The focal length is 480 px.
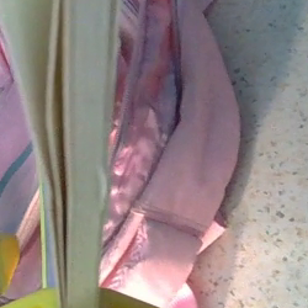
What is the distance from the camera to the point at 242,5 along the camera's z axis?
35.6 centimetres

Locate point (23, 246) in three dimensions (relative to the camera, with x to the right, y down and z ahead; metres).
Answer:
(-0.096, 0.069, 0.347)

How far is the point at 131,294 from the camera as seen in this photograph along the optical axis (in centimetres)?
27.6

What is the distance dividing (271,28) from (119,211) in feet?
0.52

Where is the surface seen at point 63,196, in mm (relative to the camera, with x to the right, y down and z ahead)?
(-11, 5, 58)

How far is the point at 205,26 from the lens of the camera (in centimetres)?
34.5

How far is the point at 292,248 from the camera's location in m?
0.28

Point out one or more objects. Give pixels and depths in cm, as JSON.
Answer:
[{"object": "notebook", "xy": [76, 58], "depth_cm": 5.2}, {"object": "bag", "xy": [186, 95], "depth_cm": 30.5}]

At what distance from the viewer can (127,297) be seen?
0.09 m

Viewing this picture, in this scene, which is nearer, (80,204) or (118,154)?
(80,204)

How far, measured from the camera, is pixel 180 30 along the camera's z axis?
333mm

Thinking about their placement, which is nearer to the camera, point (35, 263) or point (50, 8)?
point (50, 8)

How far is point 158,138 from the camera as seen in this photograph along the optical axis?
29.3 centimetres

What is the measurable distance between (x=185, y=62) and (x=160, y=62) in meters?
0.02

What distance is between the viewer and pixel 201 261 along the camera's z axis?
12.65 inches

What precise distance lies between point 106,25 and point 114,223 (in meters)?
0.24

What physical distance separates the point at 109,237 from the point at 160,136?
6.8 cm
